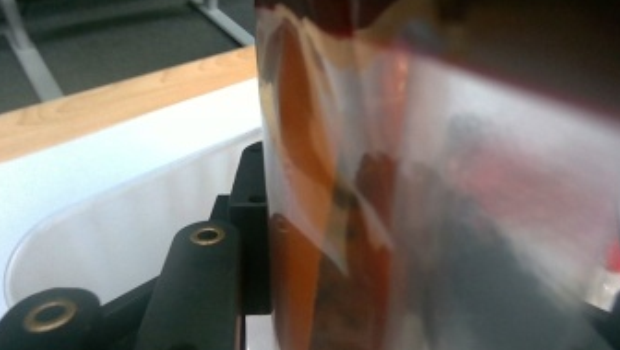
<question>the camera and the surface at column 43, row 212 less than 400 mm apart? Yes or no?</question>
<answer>yes</answer>
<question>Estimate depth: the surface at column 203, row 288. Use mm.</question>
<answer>63 mm</answer>
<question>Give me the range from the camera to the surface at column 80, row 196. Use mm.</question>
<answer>247 mm</answer>
